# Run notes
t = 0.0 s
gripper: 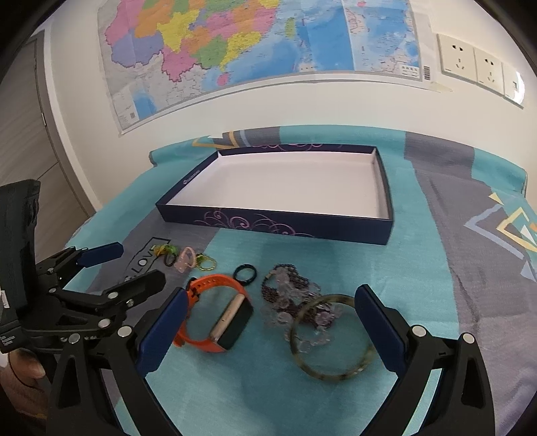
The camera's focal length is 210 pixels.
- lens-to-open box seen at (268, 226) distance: 21.1 centimeters
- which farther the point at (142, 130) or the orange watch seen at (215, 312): the point at (142, 130)
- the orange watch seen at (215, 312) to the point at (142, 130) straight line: 66.3 centimeters
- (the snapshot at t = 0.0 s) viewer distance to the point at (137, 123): 50.8 centimeters
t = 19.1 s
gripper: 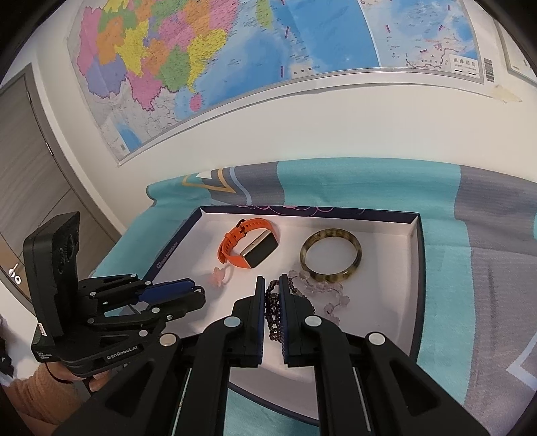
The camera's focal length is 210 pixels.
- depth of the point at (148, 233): 39.0 centimeters
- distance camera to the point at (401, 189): 21.1 centimeters
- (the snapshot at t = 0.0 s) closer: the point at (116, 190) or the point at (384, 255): the point at (384, 255)
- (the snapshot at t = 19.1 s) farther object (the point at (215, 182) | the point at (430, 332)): the point at (215, 182)
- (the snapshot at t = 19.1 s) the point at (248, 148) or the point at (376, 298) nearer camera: the point at (376, 298)
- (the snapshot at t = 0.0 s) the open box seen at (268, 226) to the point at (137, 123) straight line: 63.9 centimeters
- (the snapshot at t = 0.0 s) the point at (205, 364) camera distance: 12.5 centimeters
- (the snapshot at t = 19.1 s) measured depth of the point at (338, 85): 18.1 centimeters
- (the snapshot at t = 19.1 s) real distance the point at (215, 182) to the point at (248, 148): 9.7 centimeters
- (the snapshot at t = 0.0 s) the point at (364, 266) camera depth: 16.4 centimeters
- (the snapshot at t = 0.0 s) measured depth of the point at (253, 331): 14.1 centimeters
